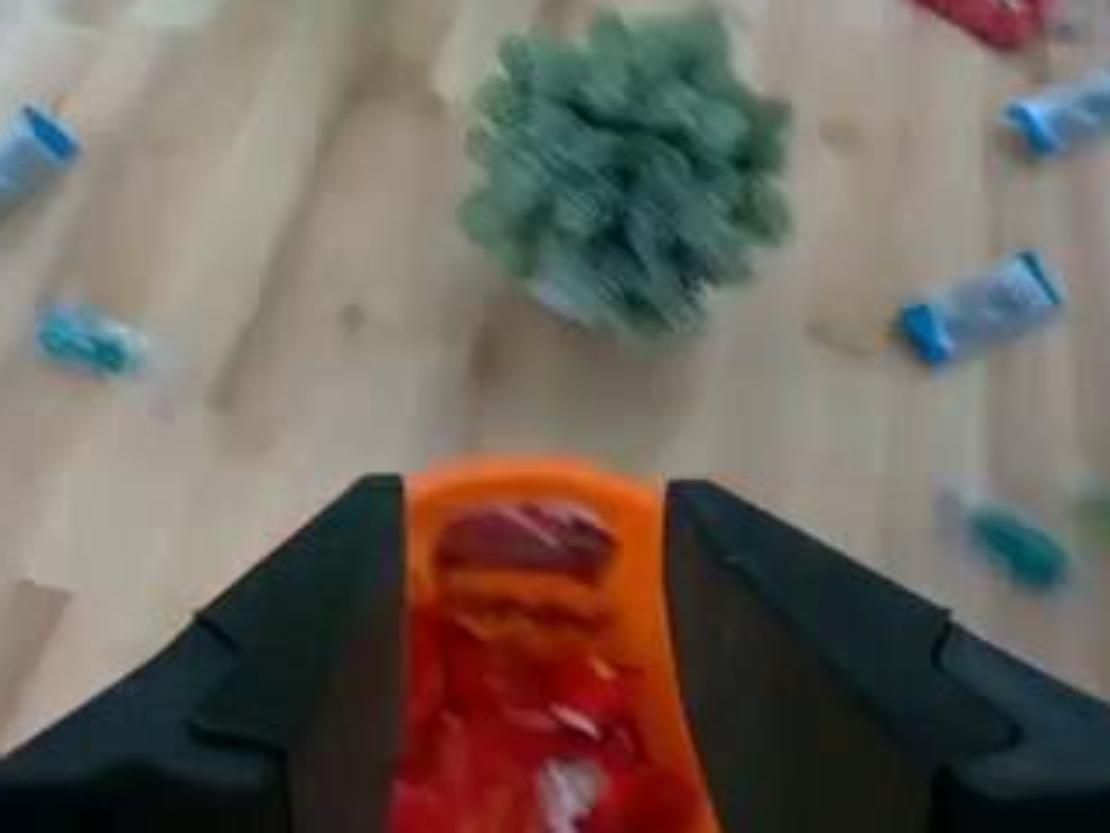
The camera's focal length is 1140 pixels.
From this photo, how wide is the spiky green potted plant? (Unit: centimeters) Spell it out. thirteen centimetres
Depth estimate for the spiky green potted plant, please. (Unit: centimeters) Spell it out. forty-five centimetres
